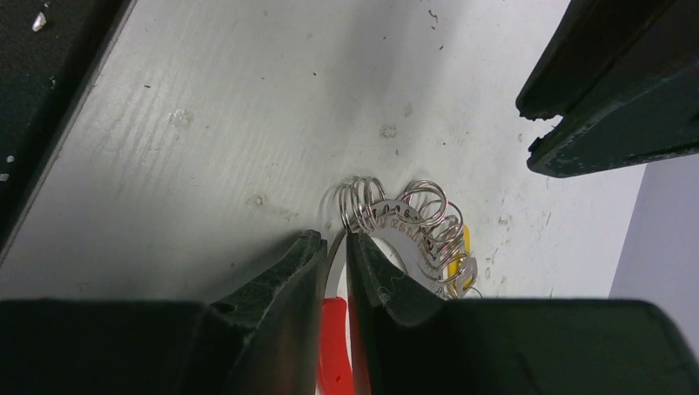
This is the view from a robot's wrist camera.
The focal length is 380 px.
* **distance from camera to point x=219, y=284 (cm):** 13
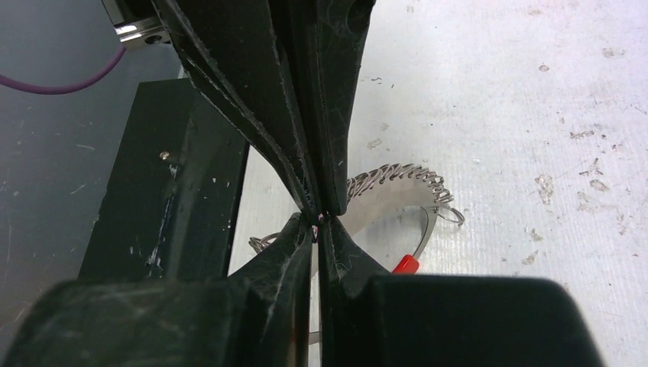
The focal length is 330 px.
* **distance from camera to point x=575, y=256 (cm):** 21
